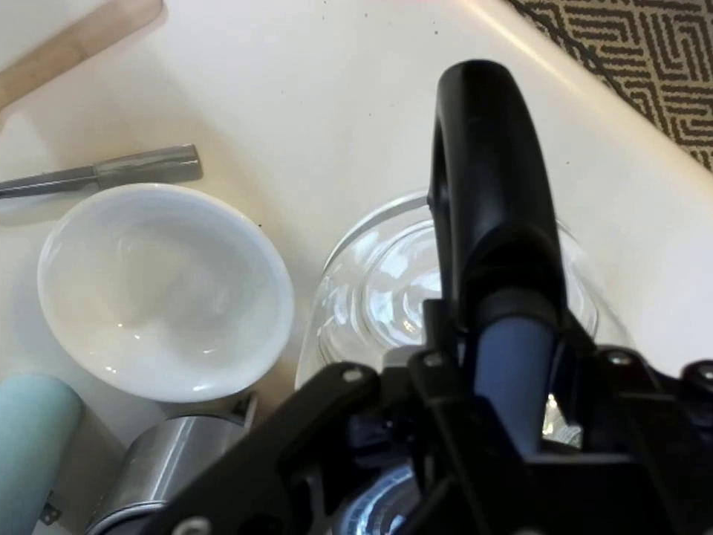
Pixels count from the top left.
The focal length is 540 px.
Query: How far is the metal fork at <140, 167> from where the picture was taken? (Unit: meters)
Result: It's 0.312 m away.
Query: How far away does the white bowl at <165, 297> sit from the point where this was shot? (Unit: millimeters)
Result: Looks like 348 mm.
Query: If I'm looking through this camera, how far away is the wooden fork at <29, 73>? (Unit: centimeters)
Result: 29.4 cm.
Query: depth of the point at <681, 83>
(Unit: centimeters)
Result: Looks like 118.3 cm.
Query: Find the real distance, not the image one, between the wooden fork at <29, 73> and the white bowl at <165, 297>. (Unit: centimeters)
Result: I'd say 13.9 cm.
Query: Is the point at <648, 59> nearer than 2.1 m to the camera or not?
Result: Yes.
